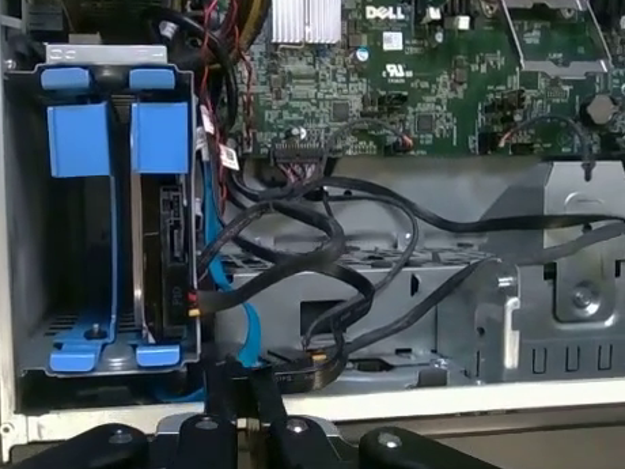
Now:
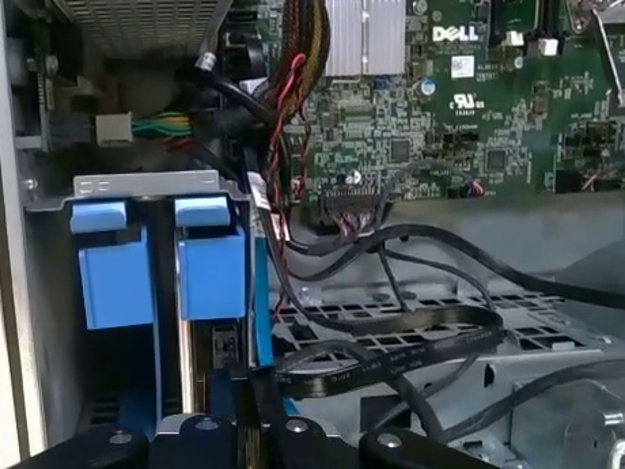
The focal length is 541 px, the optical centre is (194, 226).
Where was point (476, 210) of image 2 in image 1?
[410, 170]
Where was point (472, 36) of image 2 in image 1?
[399, 15]
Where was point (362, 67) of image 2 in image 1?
[304, 35]
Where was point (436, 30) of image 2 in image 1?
[369, 9]
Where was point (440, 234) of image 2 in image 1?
[378, 190]
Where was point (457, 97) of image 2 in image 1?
[388, 66]
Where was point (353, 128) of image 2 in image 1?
[299, 90]
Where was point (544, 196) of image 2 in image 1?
[469, 158]
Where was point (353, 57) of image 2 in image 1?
[297, 27]
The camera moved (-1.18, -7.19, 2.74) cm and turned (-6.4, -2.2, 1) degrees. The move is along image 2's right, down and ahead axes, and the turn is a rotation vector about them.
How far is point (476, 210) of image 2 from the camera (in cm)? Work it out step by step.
Match in image 1: (410, 170)
Lens distortion: small
Corrected for the turn = (410, 170) rotated by (6.4, 2.2, -1) degrees = (437, 102)
Parallax in y = 102 - 210 = -108 px
Pixels from centre = 102 - 226 = -124 px
Depth = (focal length · move down - pixels from centre · move ahead) / parallax = (541 · (-7.19) - (-124) · 2.74) / (-108) = (-3889.79 - (-339.76)) / (-108) = -3550.03 / (-108) = 32.9 cm
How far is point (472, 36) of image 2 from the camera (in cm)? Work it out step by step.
Match in image 1: (399, 15)
Lens distortion: small
Corrected for the turn = (399, 15) rotated by (6.4, 2.2, -1) degrees = (430, -66)
Parallax in y = -66 - 36 = -102 px
Pixels from centre = -66 - 226 = -292 px
Depth = (focal length · move down - pixels from centre · move ahead) / parallax = (541 · (-7.19) - (-292) · 2.74) / (-102) = (-3889.79 - (-800.08)) / (-102) = -3089.71 / (-102) = 30.3 cm
